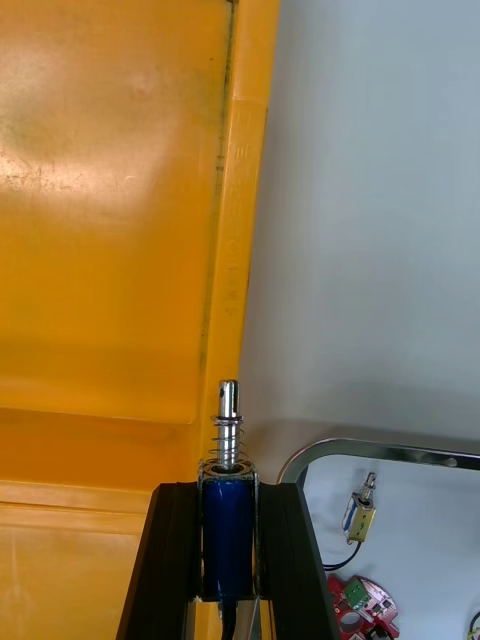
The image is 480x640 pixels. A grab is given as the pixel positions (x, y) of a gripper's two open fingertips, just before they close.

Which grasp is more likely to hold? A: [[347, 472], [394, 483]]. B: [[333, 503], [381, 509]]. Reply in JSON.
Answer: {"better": "B", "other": "slips"}

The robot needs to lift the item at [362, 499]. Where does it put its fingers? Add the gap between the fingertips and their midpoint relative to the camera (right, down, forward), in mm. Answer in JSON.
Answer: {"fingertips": [[336, 497], [381, 509]], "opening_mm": 37, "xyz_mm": [96, 144, 290]}

